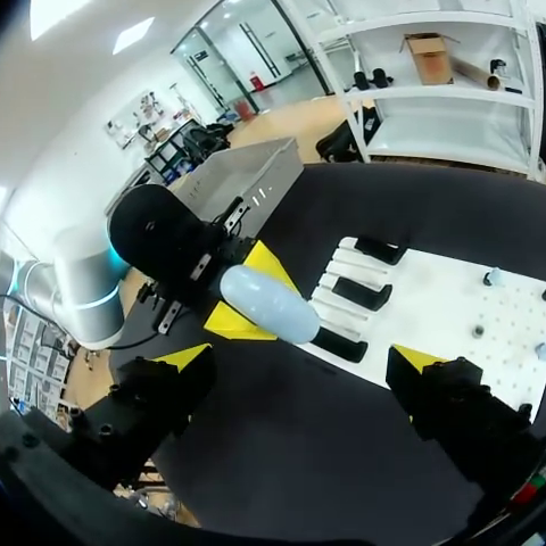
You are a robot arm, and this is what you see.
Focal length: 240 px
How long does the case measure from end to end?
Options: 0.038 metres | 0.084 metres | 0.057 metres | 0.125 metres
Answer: 0.057 metres
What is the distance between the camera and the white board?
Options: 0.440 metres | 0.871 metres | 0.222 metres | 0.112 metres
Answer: 0.222 metres
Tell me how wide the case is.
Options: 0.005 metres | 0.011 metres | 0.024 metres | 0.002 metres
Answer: 0.024 metres
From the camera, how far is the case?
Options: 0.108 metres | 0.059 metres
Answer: 0.108 metres
